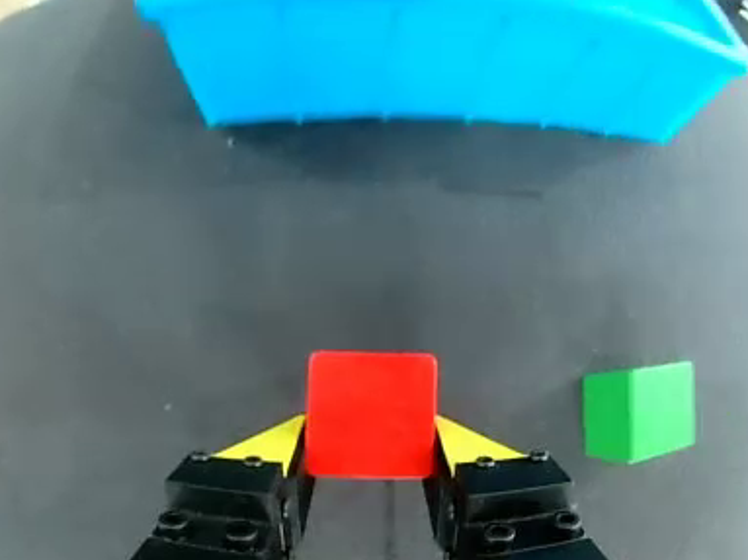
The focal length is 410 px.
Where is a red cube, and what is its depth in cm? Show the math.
Location: (372, 400)
Endpoints: (307, 413), (434, 417)
Apparent size = √((434 - 307)² + (417 - 413)²) = 127 px
Real size ≈ 3.0 cm
Depth = focal length · real size / apparent size = 410 · 3.0 / 127 = 9.7 cm
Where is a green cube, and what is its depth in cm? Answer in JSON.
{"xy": [635, 410], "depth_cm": 10.1}
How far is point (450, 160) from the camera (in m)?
0.155
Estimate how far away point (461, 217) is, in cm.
14.8
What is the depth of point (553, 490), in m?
0.063
